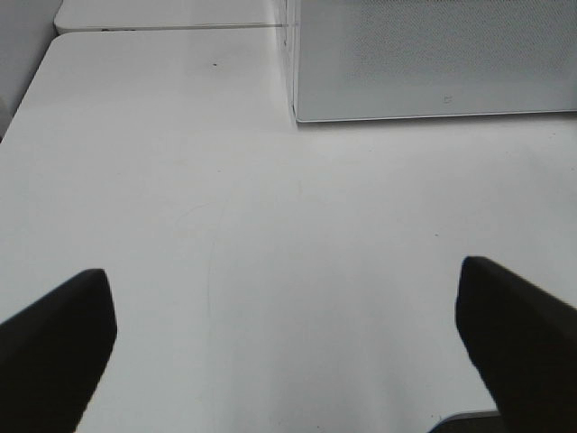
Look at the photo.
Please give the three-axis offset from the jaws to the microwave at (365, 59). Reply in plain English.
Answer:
Using the gripper's own axes, the move from the fingertips to the microwave at (365, 59) is 0.089 m right, 0.041 m up and 0.392 m forward.
